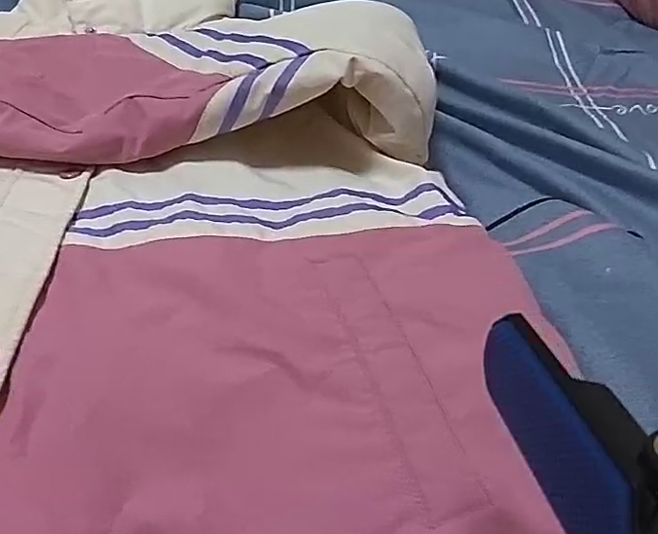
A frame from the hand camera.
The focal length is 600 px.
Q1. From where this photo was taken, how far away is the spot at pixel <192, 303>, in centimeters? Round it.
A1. 26 cm.

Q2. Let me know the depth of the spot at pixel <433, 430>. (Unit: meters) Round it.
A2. 0.21 m.

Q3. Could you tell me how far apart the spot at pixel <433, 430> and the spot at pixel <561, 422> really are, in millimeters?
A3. 123 mm.

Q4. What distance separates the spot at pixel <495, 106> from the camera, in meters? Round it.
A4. 0.46 m.

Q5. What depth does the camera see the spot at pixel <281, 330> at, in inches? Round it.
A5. 10 in.

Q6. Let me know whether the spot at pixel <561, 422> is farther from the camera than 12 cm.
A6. No.

